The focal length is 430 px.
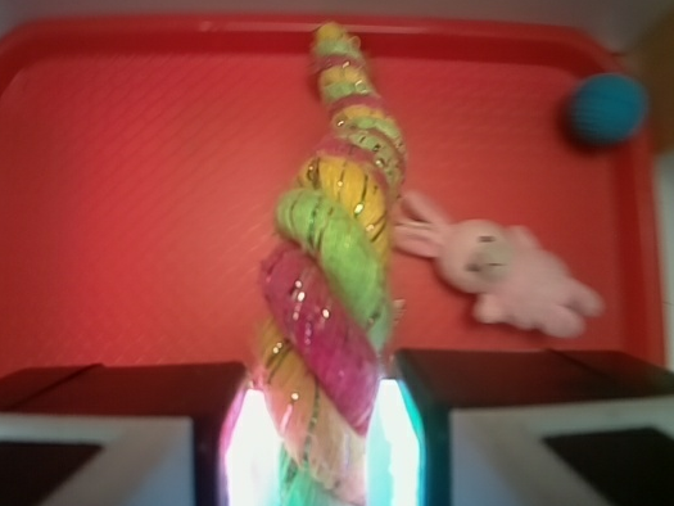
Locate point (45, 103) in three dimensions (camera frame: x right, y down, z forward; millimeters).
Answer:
(-171, -88, 227)

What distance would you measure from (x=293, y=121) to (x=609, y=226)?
190mm

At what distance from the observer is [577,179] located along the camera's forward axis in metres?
0.246

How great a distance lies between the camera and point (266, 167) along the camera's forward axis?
0.763 ft

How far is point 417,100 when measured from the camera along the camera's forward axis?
243 mm

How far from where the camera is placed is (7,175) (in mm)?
221

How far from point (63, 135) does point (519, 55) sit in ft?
0.887

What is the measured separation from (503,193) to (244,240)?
5.78 inches

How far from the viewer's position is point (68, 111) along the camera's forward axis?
227 mm

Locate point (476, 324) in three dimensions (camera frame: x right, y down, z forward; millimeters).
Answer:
(75, 38, 232)

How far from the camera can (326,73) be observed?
217 mm

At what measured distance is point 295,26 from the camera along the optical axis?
229 millimetres

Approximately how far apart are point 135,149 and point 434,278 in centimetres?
18.1

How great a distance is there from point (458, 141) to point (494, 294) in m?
0.088

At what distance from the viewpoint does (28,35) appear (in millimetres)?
221

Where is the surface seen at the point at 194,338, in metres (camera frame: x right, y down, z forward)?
(-0.075, 0.046, 0.221)

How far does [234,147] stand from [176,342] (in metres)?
0.111

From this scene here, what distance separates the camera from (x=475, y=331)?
0.232 m
